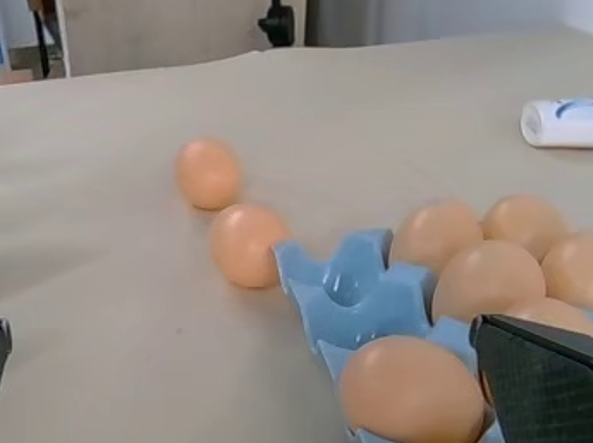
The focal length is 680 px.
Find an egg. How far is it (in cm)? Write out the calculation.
Pixel: (409, 390)
Edge pixels: (348, 364), (482, 426)
Size in the image = √((482 − 348)² + (426 − 364)²) = 148 px
True size ≈ 4.6 cm
Distance from the camera = focal length × true size / size in the image = 680 × 4.6 / 148 = 21.1 cm
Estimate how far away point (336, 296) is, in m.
0.313
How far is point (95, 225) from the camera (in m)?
0.409
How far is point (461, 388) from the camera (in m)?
0.216
